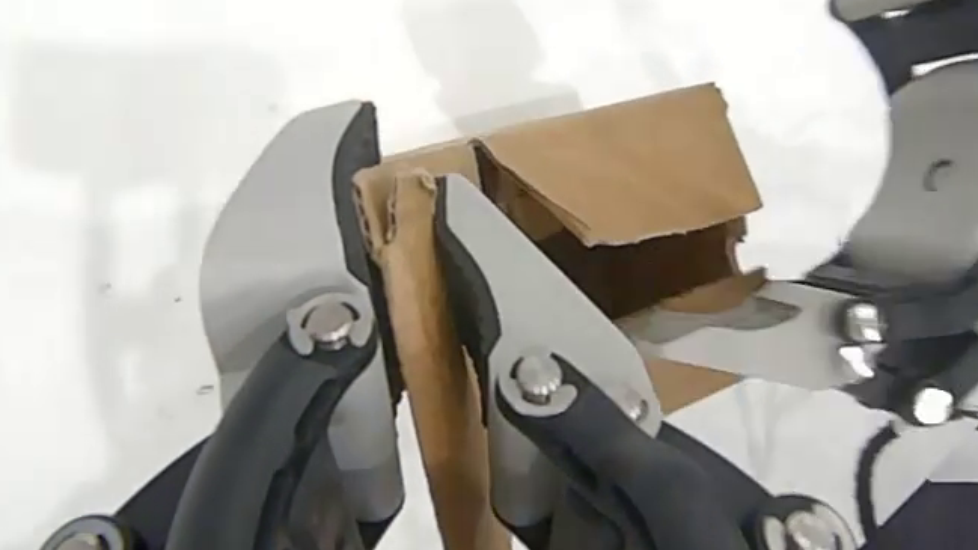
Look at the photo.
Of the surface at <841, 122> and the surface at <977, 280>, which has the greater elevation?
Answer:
the surface at <977, 280>
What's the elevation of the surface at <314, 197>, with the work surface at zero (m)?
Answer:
0.125 m
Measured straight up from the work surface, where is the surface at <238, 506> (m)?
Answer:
0.154 m
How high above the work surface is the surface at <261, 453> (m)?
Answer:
0.150 m
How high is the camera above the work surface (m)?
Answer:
0.227 m
